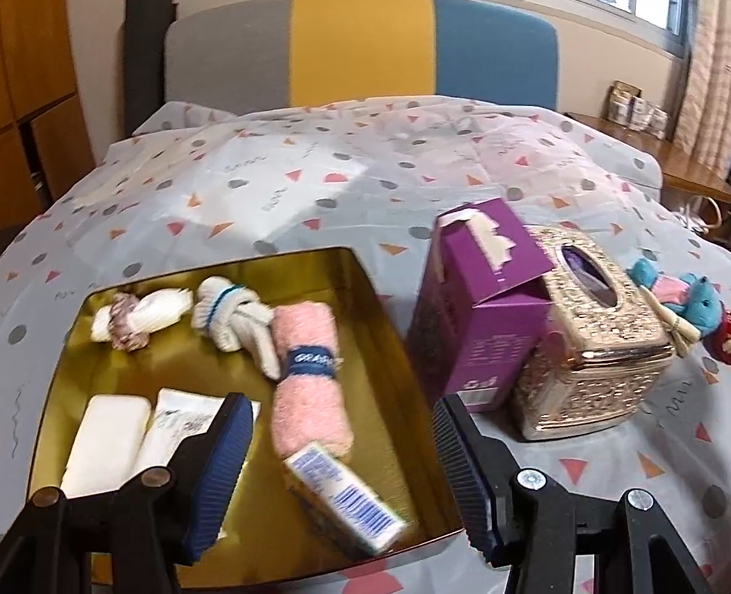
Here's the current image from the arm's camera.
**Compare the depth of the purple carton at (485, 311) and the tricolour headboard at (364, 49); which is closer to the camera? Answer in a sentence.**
Measured from the camera, the closer of the purple carton at (485, 311) and the tricolour headboard at (364, 49) is the purple carton.

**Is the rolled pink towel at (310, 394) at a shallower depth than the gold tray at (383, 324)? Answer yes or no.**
yes

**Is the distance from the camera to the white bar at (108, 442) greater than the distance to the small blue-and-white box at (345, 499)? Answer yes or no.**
yes

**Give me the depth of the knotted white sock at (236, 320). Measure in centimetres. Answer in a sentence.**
The distance between the lens and the knotted white sock at (236, 320) is 31.2 centimetres.

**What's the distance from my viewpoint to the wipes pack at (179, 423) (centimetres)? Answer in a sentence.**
Seen from the camera, the wipes pack at (179, 423) lies at a depth of 24.9 centimetres.

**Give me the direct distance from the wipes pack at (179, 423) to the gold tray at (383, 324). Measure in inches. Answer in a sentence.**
The 3D distance between the wipes pack at (179, 423) and the gold tray at (383, 324) comes to 6.9 inches.

